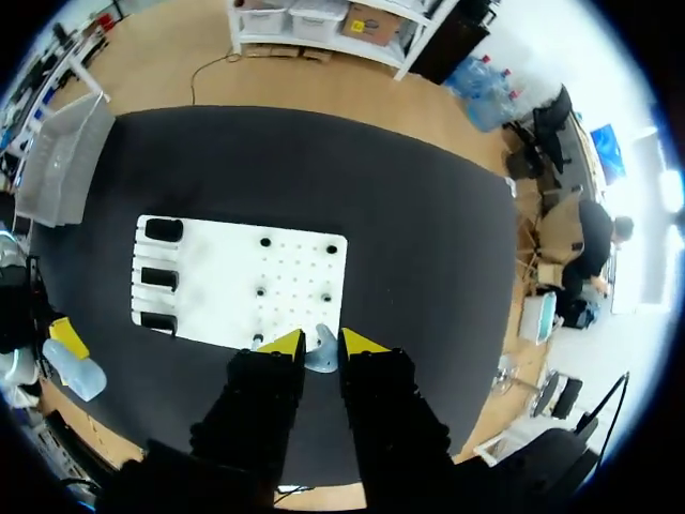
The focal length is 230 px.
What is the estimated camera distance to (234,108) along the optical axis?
0.905ft

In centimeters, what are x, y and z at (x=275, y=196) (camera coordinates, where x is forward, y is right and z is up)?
(27.8, -6.8, 6.8)

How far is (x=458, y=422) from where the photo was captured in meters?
0.313

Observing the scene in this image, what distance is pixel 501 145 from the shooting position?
1.362m

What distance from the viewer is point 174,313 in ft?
0.785

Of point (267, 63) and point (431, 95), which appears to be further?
point (431, 95)

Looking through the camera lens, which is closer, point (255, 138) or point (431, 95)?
point (255, 138)

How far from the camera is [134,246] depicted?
233 millimetres

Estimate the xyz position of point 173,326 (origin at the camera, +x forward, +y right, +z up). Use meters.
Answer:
(0.214, -0.187, -0.092)

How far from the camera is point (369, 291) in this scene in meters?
0.292

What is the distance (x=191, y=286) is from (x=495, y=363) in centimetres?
56.5

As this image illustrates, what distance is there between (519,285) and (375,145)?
1.679 m

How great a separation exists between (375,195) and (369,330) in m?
0.184

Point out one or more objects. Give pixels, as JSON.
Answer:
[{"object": "small light blue earbud", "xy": [321, 359]}]

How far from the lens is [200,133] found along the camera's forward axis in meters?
0.264

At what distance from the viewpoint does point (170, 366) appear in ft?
0.771

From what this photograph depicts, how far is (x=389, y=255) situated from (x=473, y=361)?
277 mm

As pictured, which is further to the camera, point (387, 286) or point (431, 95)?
point (431, 95)
